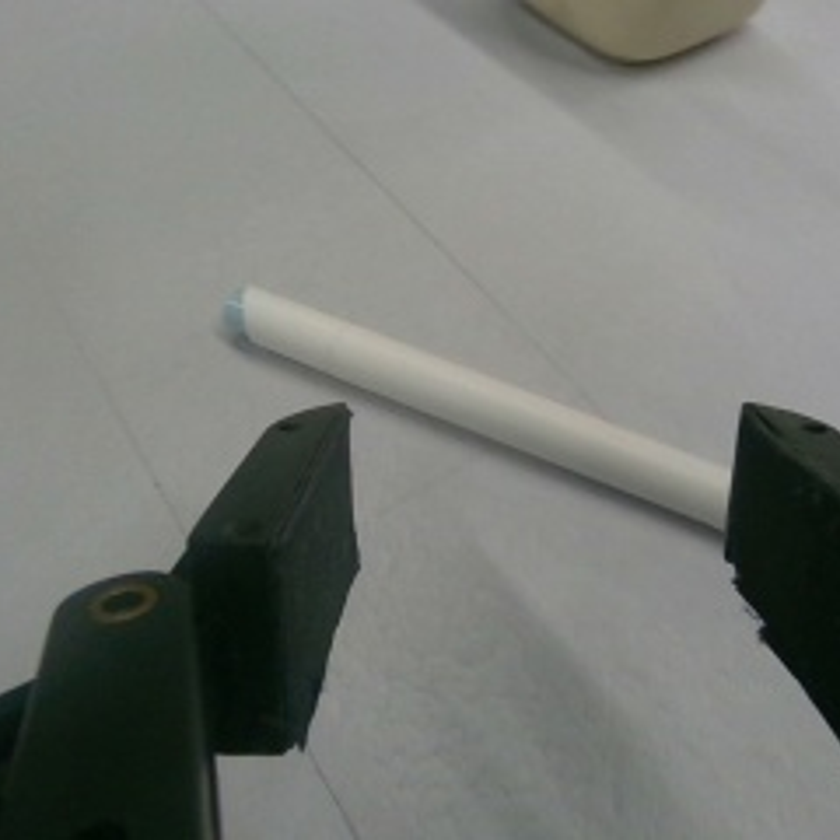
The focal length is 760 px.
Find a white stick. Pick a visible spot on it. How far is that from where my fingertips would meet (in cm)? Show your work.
Where the fingertips would meet: at (534, 463), depth ≈ 11.2 cm
White stick: at (470, 400), depth ≈ 16.8 cm
Forward = object depth - fingertip depth = 16.8 - 11.2 = 5.6 cm
Right of the fingertips ≈ -1.0 cm
Down from the fingertips ≈ -1.1 cm
Straight-line distance = √(forward² + right² + down²) = √(5.6² + (-1.0)² + (-1.1)²) = 5.8 cm
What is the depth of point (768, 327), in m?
0.20
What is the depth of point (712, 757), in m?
0.14
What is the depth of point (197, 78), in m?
0.24
